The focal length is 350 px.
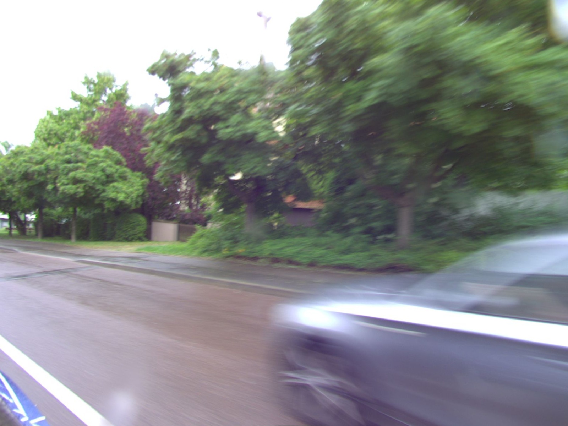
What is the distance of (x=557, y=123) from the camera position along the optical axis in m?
5.88

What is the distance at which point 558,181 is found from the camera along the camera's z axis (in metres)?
8.36

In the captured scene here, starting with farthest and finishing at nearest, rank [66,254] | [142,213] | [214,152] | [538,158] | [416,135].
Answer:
[142,213]
[66,254]
[214,152]
[538,158]
[416,135]

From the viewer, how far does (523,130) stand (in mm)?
6103

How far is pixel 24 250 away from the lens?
1651 cm

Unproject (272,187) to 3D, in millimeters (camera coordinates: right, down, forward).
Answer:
(-370, -818, 11491)

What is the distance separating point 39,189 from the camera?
16741 millimetres

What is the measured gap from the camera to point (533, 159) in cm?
726

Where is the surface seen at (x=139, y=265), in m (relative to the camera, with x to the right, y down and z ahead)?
(-4.09, 1.43, 10.11)

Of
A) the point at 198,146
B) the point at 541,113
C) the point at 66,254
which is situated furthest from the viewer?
the point at 66,254

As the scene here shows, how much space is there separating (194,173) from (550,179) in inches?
366

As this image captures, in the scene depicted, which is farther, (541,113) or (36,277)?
(36,277)

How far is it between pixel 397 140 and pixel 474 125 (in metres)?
1.34

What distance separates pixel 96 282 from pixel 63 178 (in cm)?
539

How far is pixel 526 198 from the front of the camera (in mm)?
9293

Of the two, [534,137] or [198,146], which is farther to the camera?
[198,146]

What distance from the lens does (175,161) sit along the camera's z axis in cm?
993

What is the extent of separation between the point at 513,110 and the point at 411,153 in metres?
2.13

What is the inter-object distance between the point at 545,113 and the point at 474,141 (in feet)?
5.24

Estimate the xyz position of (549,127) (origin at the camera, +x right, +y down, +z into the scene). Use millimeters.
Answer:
(4572, -1427, 6024)

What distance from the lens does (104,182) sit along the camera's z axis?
1817 centimetres

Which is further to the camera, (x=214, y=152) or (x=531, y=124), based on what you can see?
(x=214, y=152)

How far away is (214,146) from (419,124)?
16.3 ft
